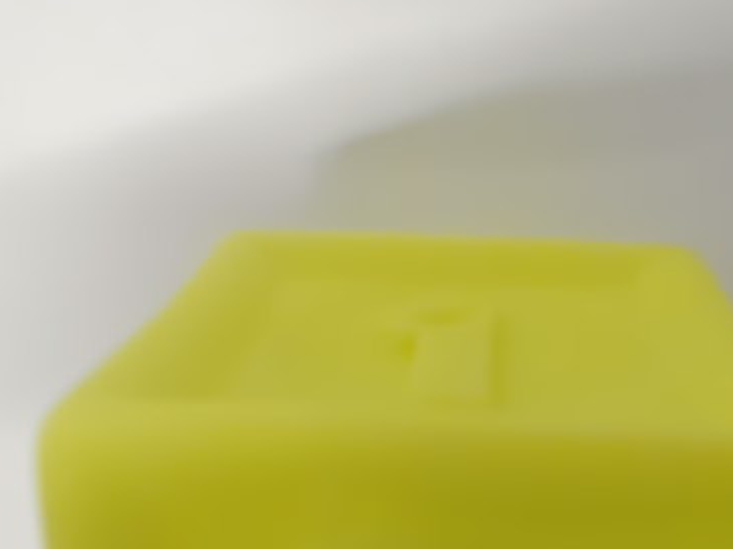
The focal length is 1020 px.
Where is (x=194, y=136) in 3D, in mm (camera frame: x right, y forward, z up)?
(-25, 155, 21)

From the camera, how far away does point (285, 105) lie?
0.152m

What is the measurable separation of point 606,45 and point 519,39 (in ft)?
0.041

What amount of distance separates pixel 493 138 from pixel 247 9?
0.040 metres

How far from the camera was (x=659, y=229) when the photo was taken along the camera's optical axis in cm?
15.3

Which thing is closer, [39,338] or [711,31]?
[711,31]

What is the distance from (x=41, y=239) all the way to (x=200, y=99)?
0.033 meters

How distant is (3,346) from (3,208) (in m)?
0.022

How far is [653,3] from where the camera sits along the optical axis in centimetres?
14.4

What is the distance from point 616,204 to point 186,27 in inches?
2.69

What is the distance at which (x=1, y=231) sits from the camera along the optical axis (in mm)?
162

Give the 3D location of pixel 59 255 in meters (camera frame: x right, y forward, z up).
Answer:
(-0.047, 0.162, 0.003)

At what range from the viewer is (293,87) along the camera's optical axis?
0.497ft

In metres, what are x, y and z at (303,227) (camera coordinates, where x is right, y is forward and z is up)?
(-0.009, 0.157, 0.007)

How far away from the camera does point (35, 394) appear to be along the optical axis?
0.169 metres

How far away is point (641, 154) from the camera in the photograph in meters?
0.150

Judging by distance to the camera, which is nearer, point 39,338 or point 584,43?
point 584,43

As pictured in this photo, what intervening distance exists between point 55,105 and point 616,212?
8.5 cm

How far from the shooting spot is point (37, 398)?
0.169 meters

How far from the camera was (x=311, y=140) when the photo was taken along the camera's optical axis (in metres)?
0.154
